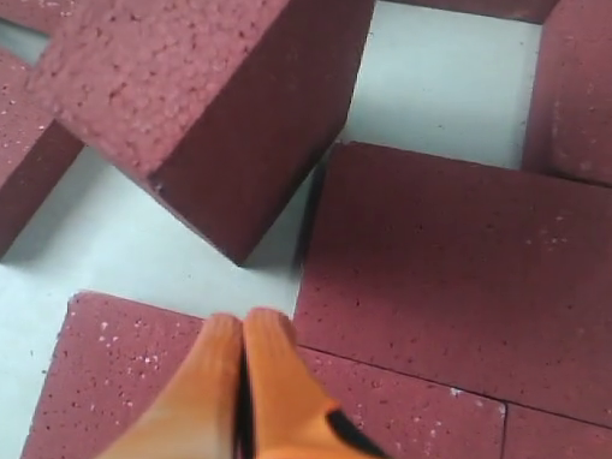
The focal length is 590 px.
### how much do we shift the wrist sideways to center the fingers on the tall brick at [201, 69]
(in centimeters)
left by 1.0 cm

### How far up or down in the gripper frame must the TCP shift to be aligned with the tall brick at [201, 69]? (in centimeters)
up by 5.1 cm

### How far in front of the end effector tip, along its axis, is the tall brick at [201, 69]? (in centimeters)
4.3 cm

